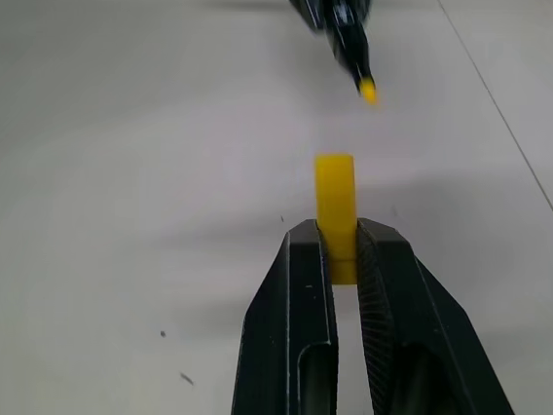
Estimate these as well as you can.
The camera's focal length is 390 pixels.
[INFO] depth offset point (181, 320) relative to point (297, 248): 8.3cm
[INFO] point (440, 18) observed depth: 30.4cm
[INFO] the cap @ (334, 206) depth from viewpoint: 9.1cm
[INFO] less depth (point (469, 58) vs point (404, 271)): Point (404, 271)
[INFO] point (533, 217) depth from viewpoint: 23.0cm
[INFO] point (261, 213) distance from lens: 19.2cm
